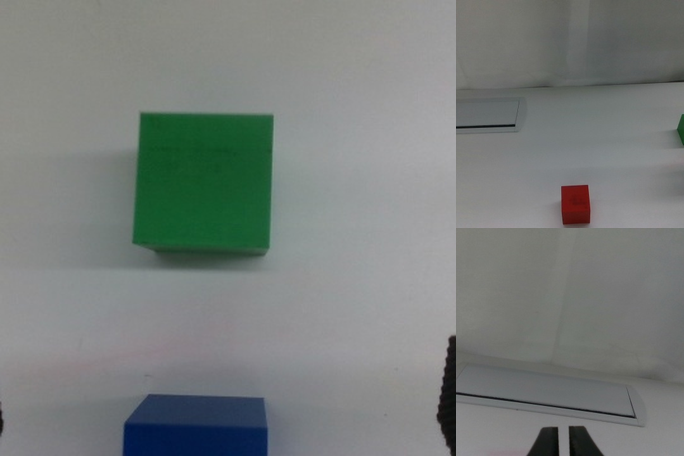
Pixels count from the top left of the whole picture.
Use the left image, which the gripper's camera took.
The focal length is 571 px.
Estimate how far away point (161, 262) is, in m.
0.25
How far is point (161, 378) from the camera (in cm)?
24.6
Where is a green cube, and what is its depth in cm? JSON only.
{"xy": [205, 184], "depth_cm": 20.0}
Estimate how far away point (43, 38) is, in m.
0.27
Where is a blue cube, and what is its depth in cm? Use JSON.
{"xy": [195, 426], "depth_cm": 19.4}
